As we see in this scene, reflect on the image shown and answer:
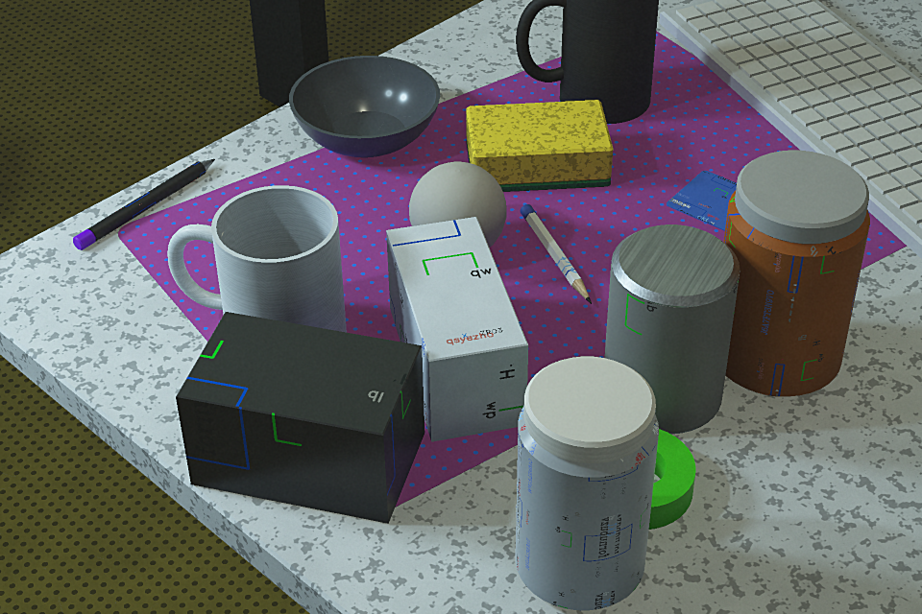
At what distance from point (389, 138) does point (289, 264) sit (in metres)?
0.229

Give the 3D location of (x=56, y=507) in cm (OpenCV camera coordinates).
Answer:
(-54.9, 27.1, 212.7)

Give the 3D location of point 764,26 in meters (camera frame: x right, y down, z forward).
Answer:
(0.249, -0.230, 1.286)

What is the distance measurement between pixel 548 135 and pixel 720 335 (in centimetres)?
28.1

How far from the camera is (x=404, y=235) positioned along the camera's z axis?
995 mm

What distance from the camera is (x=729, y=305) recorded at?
2.954ft

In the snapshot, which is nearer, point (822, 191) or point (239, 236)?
point (822, 191)

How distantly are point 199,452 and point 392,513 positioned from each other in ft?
0.382

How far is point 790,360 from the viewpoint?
37.37 inches

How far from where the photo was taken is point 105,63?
298.7 cm

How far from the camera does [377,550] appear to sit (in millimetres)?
886

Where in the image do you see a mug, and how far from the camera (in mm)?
(271, 236), 1012 mm

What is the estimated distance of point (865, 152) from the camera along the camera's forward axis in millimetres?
1150

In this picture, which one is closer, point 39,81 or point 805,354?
point 805,354

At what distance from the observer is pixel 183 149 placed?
9.084 feet

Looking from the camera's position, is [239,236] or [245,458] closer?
[245,458]

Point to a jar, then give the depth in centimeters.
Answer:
(794, 270), 90.4 centimeters

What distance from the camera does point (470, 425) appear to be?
948 mm

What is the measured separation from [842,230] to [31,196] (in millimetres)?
2015
